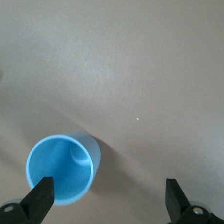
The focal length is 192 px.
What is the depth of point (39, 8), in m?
0.317
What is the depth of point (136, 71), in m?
0.307
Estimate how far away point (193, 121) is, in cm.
30.2
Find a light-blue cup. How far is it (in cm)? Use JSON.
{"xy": [61, 167], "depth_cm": 28.4}
